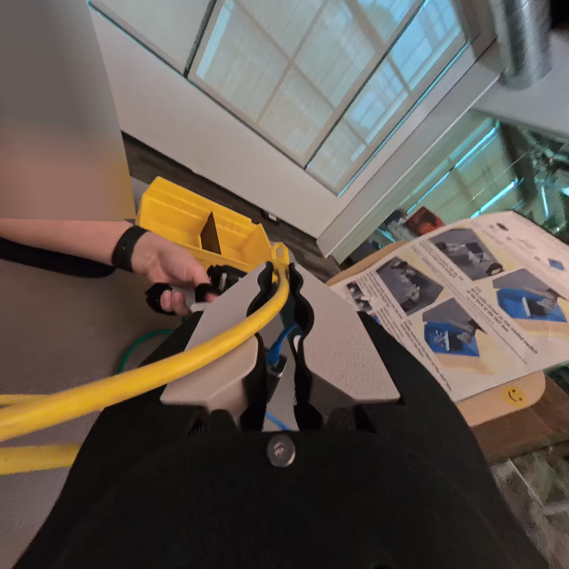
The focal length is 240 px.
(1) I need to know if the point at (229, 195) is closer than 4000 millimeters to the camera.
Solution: Yes
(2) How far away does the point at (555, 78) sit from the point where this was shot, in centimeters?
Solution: Approx. 221 centimeters
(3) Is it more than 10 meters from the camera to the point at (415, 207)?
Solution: No
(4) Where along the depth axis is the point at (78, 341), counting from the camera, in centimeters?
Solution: Approx. 31 centimeters
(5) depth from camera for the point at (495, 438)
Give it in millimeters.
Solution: Approx. 1948 millimeters
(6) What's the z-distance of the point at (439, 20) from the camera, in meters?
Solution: Approx. 2.41 meters
